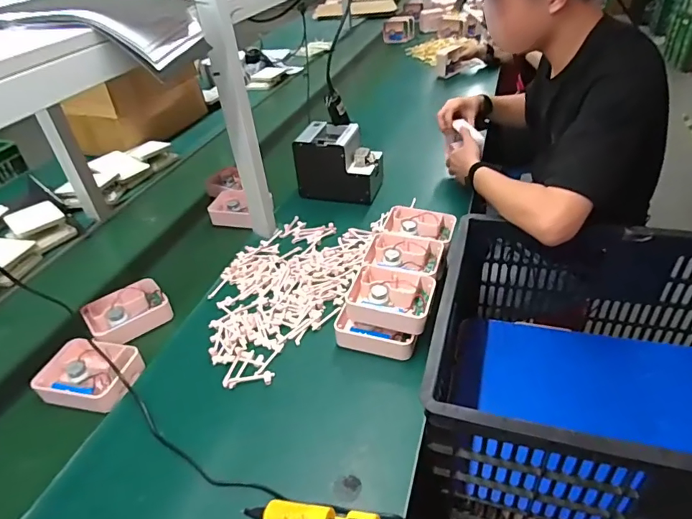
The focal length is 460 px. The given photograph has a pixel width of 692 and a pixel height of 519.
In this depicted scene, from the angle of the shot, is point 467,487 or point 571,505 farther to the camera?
point 467,487

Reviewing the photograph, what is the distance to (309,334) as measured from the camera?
2.530 ft

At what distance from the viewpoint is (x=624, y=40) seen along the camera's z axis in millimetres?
886

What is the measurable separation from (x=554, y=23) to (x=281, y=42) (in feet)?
4.782

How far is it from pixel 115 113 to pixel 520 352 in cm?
125.4

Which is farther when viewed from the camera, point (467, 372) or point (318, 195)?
point (318, 195)

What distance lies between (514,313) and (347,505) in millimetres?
621

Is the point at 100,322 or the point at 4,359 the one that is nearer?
the point at 100,322

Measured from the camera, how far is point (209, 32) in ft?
2.514

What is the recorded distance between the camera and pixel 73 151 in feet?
3.434

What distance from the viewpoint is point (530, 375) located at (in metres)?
0.910

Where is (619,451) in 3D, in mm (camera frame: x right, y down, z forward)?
(310, 218, 502)

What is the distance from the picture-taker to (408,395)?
2.186 feet

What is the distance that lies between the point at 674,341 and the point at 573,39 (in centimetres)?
63.9

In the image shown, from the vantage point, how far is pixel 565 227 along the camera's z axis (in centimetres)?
77.2

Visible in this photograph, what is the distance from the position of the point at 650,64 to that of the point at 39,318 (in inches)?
52.75

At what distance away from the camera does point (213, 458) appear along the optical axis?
608 mm

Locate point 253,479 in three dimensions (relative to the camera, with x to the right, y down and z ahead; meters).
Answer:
(-0.116, 0.276, 0.571)

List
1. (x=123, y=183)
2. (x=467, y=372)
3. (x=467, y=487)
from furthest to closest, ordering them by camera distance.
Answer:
(x=123, y=183) > (x=467, y=372) > (x=467, y=487)

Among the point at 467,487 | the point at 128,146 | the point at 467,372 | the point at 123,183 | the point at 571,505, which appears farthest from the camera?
the point at 128,146

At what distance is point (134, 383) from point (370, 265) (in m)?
0.402

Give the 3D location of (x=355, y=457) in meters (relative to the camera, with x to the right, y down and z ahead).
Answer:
(0.013, 0.262, 0.599)

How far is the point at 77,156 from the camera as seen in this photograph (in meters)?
1.057
